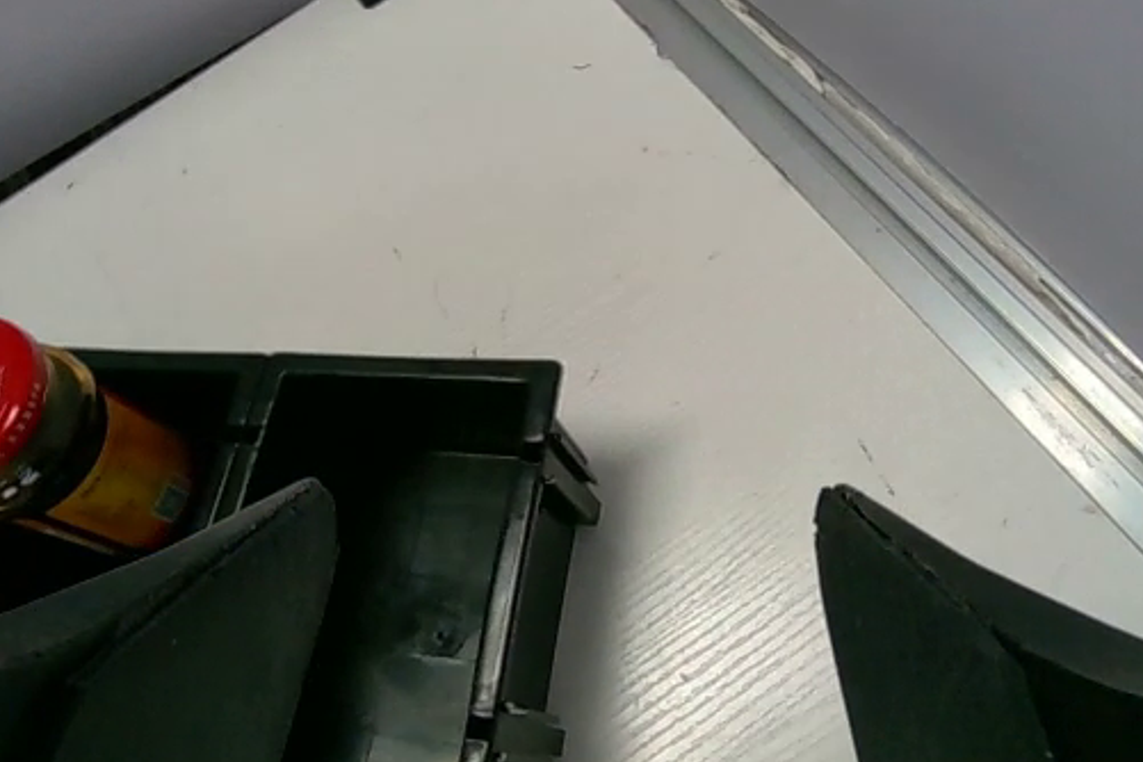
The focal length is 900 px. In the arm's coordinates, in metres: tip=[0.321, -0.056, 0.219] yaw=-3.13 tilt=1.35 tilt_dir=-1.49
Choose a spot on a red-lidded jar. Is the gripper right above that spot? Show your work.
Red-lidded jar: at (1, 427)
Where the gripper would land: (744, 687)
Offset right in the picture: about -0.217 m
Offset up in the picture: about 0.067 m
Picture right, in the arm's axes = (cos(yaw), sin(yaw)) = (cos(-3.13), sin(-3.13)) = (-1.000, -0.012)
Picture up, in the arm's axes = (-sin(yaw), cos(yaw)) = (0.012, -1.000)
Move = offset right * picture right + offset up * picture up = -0.217 * (-1.000, -0.012) + 0.067 * (0.012, -1.000) = (0.218, -0.064) m
Goal = tip + move = (0.321, -0.056) + (0.218, -0.064) = (0.539, -0.120) m
Distance to move = sqrt(0.218^2 + (-0.064)^2) = 0.227 m
Lined up (within 0.02 m)? 0.227 >= 0.02, so no
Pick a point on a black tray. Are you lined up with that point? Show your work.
Black tray: at (446, 461)
Where the gripper would land: (744, 687)
Offset right in the picture: about -0.124 m
Offset up in the picture: about 0.098 m
Picture right, in the arm's axes = (cos(yaw), sin(yaw)) = (cos(-3.13), sin(-3.13)) = (-1.000, -0.012)
Picture up, in the arm's axes = (-sin(yaw), cos(yaw)) = (0.012, -1.000)
Move = offset right * picture right + offset up * picture up = -0.124 * (-1.000, -0.012) + 0.098 * (0.012, -1.000) = (0.125, -0.097) m
Goal = tip + move = (0.321, -0.056) + (0.125, -0.097) = (0.446, -0.153) m
Distance to move = sqrt(0.125^2 + (-0.097)^2) = 0.158 m
Lined up (within 0.02 m)? 0.158 >= 0.02, so no
